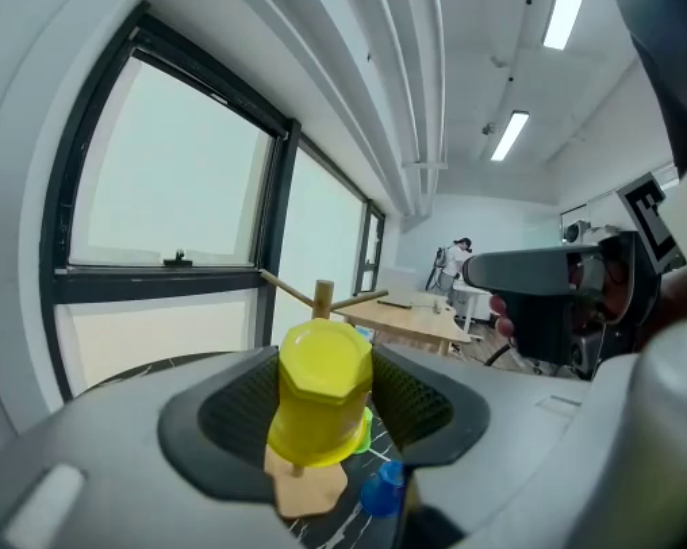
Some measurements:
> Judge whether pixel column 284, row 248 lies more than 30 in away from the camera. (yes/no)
yes
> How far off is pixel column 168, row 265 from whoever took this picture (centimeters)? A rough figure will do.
I'd estimate 60 cm.
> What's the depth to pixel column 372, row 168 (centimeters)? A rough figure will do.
Close to 155 cm.
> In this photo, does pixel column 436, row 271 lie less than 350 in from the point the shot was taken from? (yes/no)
yes
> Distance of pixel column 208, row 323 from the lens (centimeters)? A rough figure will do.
82 cm.
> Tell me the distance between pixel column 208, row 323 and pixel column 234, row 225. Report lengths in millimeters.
Straight line: 483 mm.
